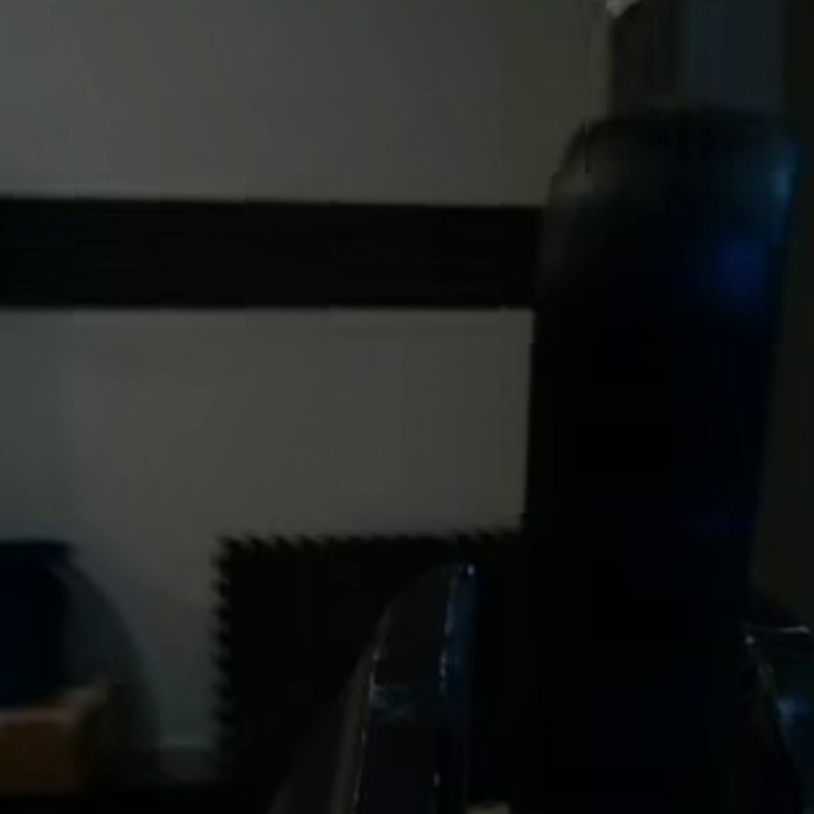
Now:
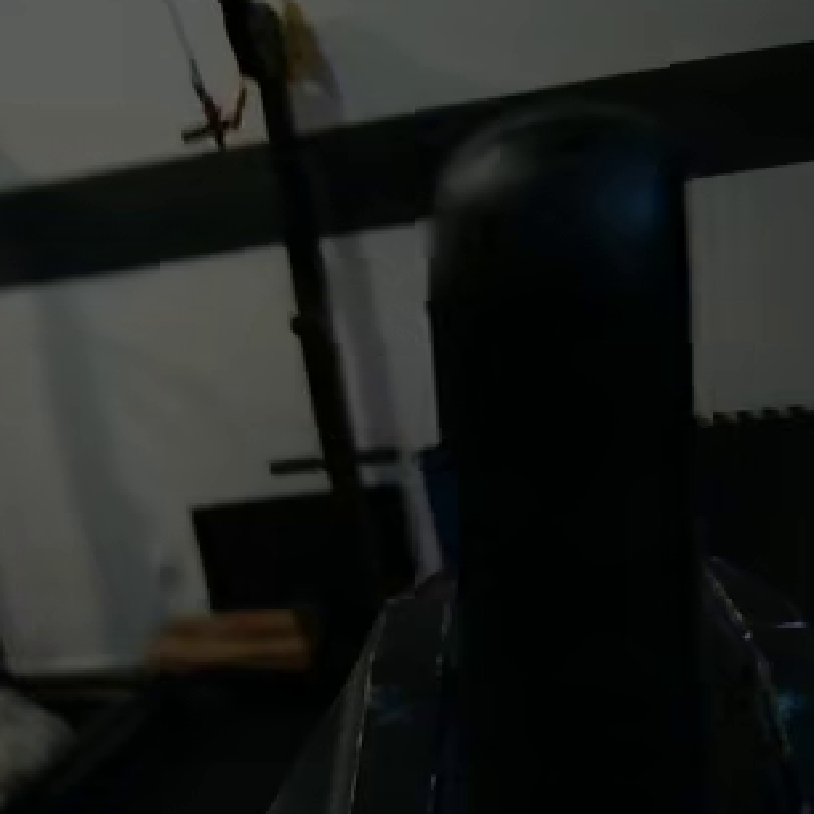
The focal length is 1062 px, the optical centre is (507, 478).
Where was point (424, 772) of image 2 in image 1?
on the gripper
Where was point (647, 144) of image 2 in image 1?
on the gripper
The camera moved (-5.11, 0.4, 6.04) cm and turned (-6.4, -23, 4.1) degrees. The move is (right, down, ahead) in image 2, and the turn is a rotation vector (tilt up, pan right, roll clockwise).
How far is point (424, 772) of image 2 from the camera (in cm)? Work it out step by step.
In image 1: it moves with the camera, so can't triangulate
Depth by eye ~ 7.1 cm
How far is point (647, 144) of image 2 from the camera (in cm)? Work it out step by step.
In image 1: it moves with the camera, so can't triangulate
Depth by eye ~ 7.1 cm
